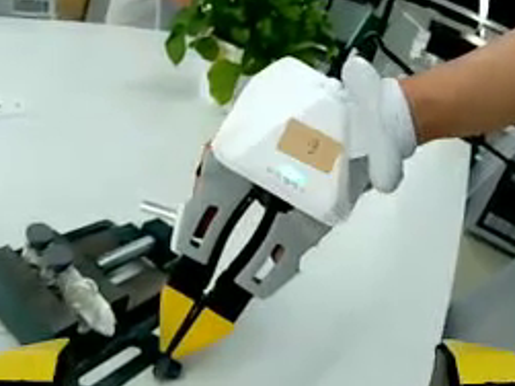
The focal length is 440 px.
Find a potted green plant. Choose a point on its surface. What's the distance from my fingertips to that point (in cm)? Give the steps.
Where the fingertips would meet: at (263, 369), depth ≈ 11.6 cm
Potted green plant: at (245, 23), depth ≈ 78.4 cm
Forward = object depth - fingertip depth = 78.4 - 11.6 = 66.8 cm
Right of the fingertips ≈ -1.5 cm
Down from the fingertips ≈ -32.4 cm
Total distance = √(forward² + right² + down²) = √(66.8² + (-1.5)² + (-32.4)²) = 74.3 cm
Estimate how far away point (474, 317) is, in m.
0.393
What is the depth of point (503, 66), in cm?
25.1
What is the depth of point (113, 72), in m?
0.858
